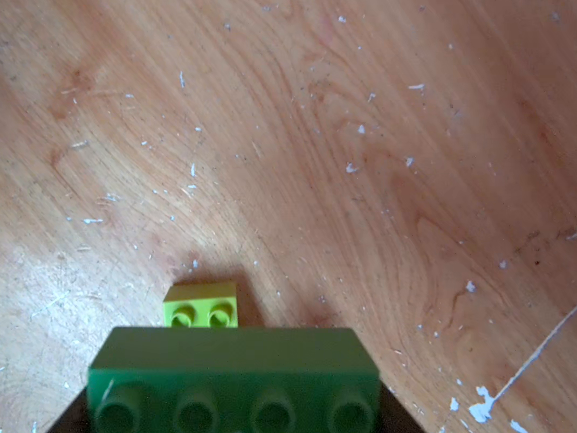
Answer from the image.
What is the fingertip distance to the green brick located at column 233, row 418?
The gap is 1.1 in.
